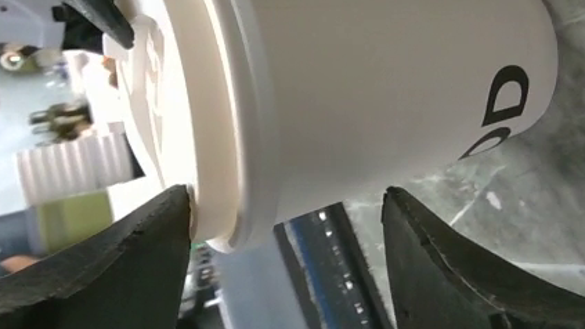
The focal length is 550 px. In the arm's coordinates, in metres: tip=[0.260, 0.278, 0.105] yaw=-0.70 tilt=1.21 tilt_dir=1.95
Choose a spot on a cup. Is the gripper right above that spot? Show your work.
Cup: at (289, 87)
Where the gripper would land: (450, 162)
Gap right in the picture ≈ 0.012 m (measured parallel to the ground, though from here the point appears left of the landing spot)
Gap up in the picture ≈ 0.036 m
Picture right, in the arm's axes = (cos(yaw), sin(yaw)) = (cos(-0.70), sin(-0.70)) = (0.765, -0.644)
Picture up, in the arm's axes = (-sin(yaw), cos(yaw)) = (0.644, 0.765)
Move = gap right * picture right + gap up * picture up = 0.012 * (0.765, -0.644) + 0.036 * (0.644, 0.765) = (0.032, 0.020) m
Goal = tip + move = (0.260, 0.278) + (0.032, 0.020) = (0.292, 0.298) m
Distance to move = sqrt(0.032^2 + 0.020^2) = 0.038 m
Lined up (within 0.02 m)? 0.038 >= 0.02, so no
